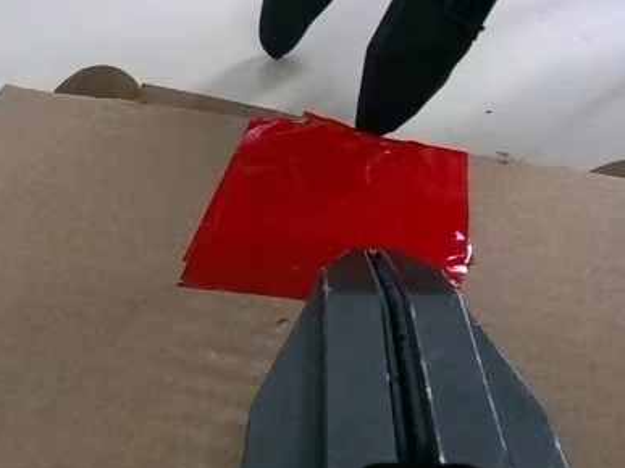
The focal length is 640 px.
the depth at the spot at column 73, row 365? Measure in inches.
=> 4 in.
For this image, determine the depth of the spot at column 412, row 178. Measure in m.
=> 0.13 m.
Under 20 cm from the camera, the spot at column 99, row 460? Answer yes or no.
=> Yes.
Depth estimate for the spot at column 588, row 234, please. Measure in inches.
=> 5 in.
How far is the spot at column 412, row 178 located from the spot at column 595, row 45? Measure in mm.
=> 217 mm.
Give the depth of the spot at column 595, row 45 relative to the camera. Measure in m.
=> 0.30 m.
